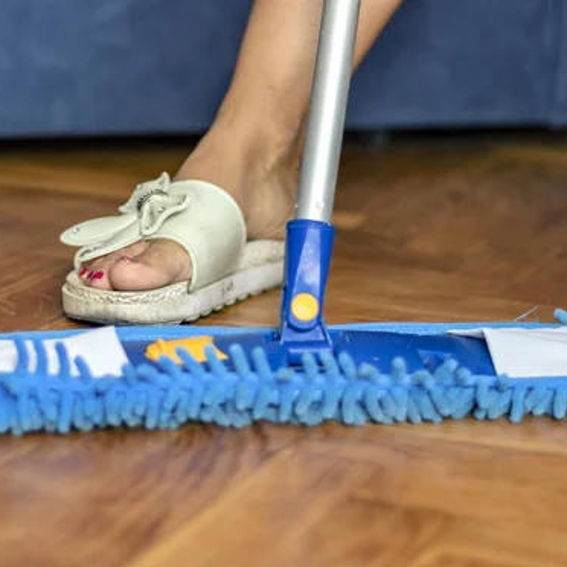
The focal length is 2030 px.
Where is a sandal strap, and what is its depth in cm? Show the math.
Location: (174, 223)
Edge pixels: (66, 230), (244, 227)
Apparent size = √((244 - 66)² + (230 - 227)²) = 178 px
Real size ≈ 11.7 cm
Depth = focal length × real size / apparent size = 2030 × 11.7 / 178 = 133.4 cm
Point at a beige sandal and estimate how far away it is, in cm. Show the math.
Location: (189, 230)
Edge pixels: (69, 273), (281, 240)
Apparent size = √((281 - 69)² + (273 - 240)²) = 215 px
Real size ≈ 14.1 cm
Depth = focal length × real size / apparent size = 2030 × 14.1 / 215 = 133.1 cm
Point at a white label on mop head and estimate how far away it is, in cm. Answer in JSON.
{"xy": [555, 352], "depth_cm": 114.3}
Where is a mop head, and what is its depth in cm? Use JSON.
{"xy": [284, 390], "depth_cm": 111.4}
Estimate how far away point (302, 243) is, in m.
1.152
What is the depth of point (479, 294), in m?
1.409
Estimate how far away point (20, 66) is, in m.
1.793
